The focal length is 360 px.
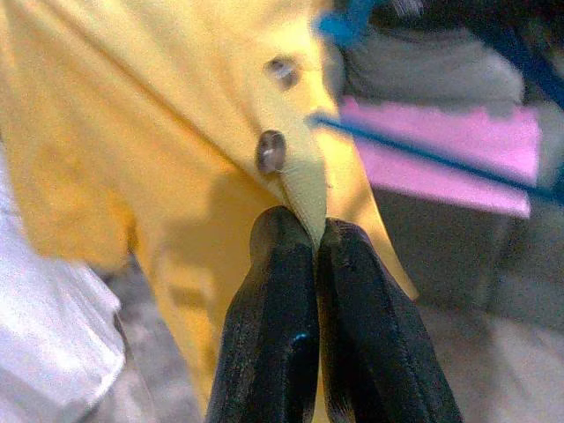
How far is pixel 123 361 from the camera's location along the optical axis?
95.5cm

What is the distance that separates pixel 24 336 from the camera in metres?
0.668

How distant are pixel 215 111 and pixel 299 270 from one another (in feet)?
0.194

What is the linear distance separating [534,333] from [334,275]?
102.0 cm

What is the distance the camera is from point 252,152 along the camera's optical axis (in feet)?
0.315

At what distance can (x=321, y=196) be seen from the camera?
85 millimetres

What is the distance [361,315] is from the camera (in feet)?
0.204

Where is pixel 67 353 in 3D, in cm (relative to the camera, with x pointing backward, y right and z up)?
(-76.0, -46.5, -30.4)

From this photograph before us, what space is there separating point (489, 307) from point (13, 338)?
1001 mm

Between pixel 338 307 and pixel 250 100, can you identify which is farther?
pixel 250 100

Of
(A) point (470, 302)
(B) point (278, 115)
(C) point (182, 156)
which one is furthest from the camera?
(A) point (470, 302)

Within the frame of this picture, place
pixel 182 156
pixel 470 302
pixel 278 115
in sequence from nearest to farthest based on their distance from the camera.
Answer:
pixel 278 115 → pixel 182 156 → pixel 470 302

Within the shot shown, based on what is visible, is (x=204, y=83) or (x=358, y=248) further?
(x=204, y=83)

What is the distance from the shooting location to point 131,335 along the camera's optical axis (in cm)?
102.4

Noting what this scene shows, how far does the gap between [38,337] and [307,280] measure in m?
0.829

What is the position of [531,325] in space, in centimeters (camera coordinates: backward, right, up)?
(-82.5, 58.0, -26.5)

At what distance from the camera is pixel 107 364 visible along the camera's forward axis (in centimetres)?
87.5

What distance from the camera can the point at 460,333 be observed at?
88.4cm

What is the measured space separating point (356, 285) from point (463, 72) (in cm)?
105.0

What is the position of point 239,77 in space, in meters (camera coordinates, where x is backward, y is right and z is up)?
(-0.107, -0.013, 0.041)

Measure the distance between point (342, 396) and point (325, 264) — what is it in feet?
0.080

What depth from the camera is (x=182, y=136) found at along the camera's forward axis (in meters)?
0.114

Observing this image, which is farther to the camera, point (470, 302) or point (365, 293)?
point (470, 302)
